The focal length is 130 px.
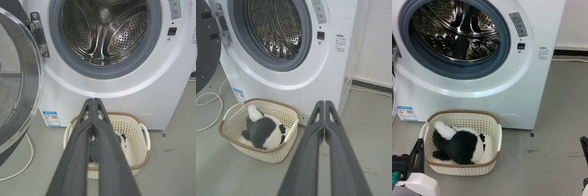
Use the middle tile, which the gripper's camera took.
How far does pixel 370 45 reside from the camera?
0.770 m

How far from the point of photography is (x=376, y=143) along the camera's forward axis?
23.86 inches

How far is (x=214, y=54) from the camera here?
594 mm

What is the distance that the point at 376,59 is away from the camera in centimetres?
79.6

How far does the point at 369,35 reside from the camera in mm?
746

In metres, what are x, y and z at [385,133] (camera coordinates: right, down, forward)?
(0.489, 0.192, 0.640)

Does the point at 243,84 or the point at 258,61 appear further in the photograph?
the point at 243,84

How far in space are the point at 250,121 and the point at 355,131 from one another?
53.4 centimetres

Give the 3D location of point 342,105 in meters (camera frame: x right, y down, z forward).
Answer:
(0.255, 0.041, 0.680)

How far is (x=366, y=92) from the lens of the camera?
922 millimetres

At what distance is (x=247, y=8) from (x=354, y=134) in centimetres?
75.3

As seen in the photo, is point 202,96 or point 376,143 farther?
point 202,96

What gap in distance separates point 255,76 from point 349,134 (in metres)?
0.549

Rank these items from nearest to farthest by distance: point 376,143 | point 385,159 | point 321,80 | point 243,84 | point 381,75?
point 321,80 < point 385,159 < point 376,143 < point 243,84 < point 381,75

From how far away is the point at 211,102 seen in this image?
3.208 ft

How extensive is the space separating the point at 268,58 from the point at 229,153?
1.513 feet

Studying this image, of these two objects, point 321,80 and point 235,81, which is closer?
point 321,80

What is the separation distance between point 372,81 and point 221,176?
1.007 m

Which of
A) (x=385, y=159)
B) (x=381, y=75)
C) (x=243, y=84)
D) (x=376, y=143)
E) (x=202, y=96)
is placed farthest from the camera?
(x=202, y=96)

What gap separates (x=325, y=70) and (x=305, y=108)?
22.2 cm

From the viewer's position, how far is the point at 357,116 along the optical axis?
2.484ft

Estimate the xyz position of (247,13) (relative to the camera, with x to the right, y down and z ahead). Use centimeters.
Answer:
(-18.8, -34.4, 57.9)

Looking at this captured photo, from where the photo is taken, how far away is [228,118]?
635 millimetres
